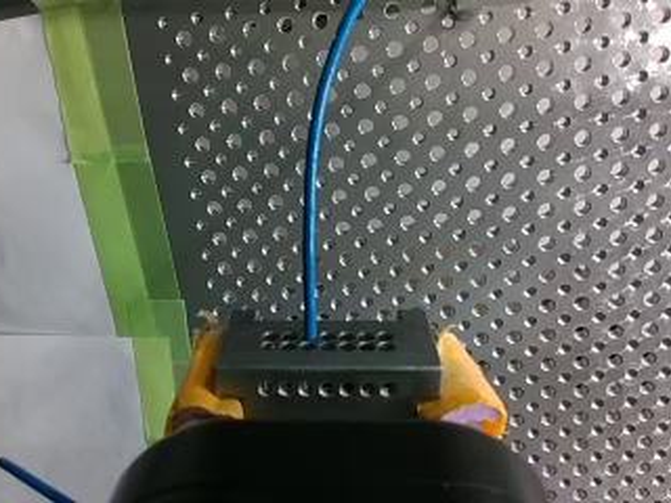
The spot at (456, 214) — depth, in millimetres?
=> About 382 mm from the camera.
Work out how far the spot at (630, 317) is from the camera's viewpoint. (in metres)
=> Roughly 0.392 m from the viewpoint.
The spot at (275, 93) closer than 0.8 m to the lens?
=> Yes.
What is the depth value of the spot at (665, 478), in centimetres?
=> 42.2 cm.
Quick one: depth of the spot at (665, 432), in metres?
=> The depth is 0.412 m.
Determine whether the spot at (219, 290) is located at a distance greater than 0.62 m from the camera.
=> No.
